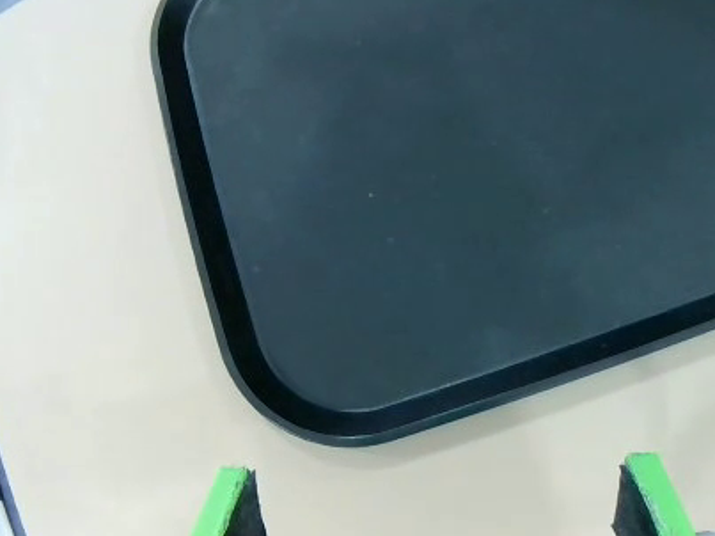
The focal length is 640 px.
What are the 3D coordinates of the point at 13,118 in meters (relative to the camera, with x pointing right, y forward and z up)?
(-0.201, 0.330, 0.087)

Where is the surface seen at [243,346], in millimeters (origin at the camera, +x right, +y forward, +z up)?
(-50, 279, -34)

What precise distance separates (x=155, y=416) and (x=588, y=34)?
0.907ft

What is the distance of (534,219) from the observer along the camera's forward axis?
10.79 inches

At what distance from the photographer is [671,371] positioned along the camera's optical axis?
0.260 m

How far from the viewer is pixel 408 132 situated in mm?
288

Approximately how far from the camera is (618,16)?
281 mm

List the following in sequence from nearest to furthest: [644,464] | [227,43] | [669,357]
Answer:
1. [644,464]
2. [669,357]
3. [227,43]

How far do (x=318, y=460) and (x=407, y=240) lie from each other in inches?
4.16

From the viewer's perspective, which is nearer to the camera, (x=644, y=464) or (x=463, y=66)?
(x=644, y=464)

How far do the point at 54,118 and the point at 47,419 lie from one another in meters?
0.161

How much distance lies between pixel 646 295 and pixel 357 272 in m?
0.129

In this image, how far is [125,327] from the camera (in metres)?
0.301

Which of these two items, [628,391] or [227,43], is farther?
[227,43]

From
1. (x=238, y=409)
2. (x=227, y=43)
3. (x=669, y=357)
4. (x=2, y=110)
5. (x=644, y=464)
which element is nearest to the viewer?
(x=644, y=464)

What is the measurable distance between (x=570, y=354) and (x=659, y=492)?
16.4 centimetres

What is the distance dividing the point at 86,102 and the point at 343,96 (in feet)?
0.473

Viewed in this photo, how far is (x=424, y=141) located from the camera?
0.286 meters

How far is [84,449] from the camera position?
0.297 m

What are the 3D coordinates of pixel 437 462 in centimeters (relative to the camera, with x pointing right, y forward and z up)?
(3.4, 27.1, -8.5)

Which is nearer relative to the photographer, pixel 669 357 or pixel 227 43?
pixel 669 357

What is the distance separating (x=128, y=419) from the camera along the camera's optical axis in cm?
29.5

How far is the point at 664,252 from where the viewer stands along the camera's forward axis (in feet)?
0.864
